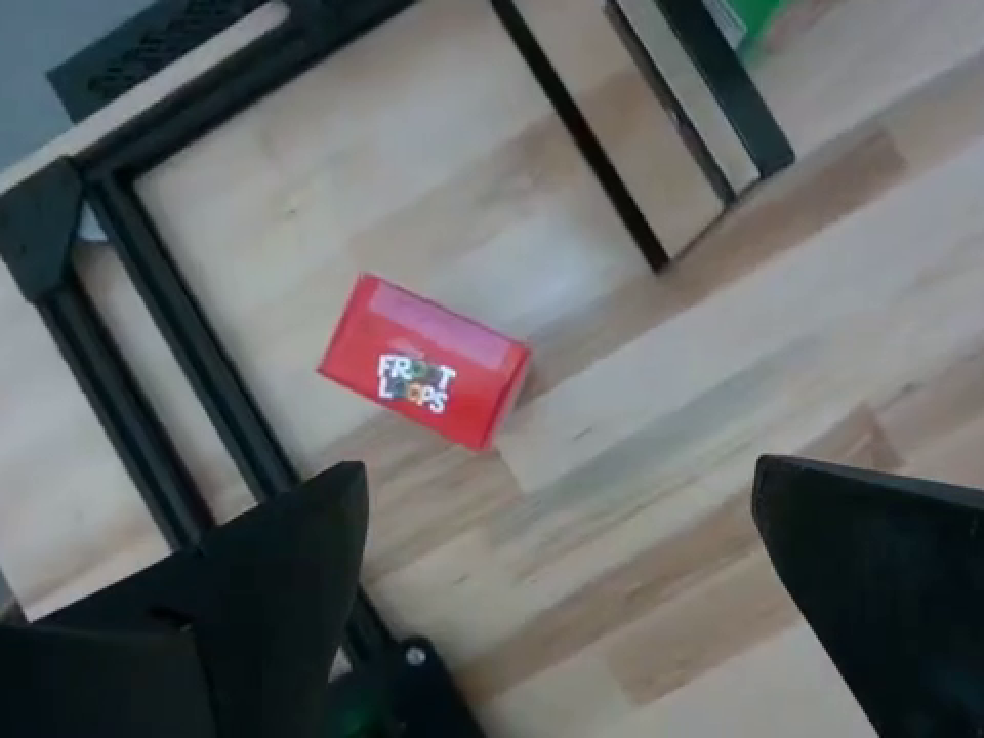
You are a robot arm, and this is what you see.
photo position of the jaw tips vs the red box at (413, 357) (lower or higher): Lower.
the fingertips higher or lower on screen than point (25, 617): Higher.
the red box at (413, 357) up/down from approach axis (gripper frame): 2.2 cm down.
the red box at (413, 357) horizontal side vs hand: Left.
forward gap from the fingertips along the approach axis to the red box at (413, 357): 13.5 cm.
